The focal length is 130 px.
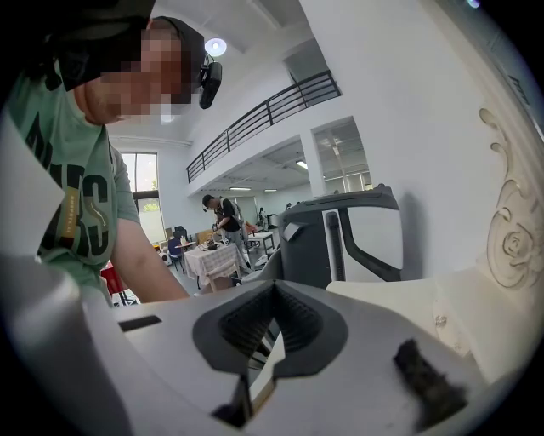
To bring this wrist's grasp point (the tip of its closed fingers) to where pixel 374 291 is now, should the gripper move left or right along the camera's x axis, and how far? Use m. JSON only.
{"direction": "right", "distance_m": 0.320}

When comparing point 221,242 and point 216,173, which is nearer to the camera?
point 221,242

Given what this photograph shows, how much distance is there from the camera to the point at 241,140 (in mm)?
3126

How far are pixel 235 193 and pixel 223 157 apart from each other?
2.43m

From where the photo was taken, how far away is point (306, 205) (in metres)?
0.64

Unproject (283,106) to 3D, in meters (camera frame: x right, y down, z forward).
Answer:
(0.177, -2.533, 2.301)

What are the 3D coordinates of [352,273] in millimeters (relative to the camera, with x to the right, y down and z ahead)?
(353, 247, 513)

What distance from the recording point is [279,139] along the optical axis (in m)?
2.37

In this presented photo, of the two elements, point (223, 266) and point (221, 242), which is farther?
point (221, 242)

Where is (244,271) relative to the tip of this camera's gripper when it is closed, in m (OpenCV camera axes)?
(-0.524, 0.821, 1.963)

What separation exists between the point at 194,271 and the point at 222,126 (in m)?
4.12

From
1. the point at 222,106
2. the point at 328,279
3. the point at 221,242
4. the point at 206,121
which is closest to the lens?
the point at 328,279

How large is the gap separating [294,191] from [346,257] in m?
5.03

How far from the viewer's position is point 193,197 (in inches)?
183.62

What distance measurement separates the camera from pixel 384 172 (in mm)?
1392

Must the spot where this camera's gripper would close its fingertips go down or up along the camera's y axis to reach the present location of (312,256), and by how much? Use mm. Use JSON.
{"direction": "down", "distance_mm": 132}

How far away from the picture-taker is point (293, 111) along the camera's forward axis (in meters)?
2.27

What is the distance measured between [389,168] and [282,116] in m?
2.39

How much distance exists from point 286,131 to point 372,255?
263.2 centimetres

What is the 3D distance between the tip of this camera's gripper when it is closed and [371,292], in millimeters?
415

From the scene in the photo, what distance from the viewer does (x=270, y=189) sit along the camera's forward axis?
537.5cm

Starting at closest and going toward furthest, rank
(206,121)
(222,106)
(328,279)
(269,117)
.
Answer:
(328,279) → (269,117) → (222,106) → (206,121)

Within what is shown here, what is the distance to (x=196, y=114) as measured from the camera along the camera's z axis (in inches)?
137.33

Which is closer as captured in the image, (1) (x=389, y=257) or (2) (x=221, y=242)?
(1) (x=389, y=257)

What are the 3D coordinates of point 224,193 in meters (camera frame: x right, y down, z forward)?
(-2.293, -1.185, 5.516)

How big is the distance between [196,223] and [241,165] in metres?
3.13

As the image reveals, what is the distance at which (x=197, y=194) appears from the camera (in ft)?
15.78
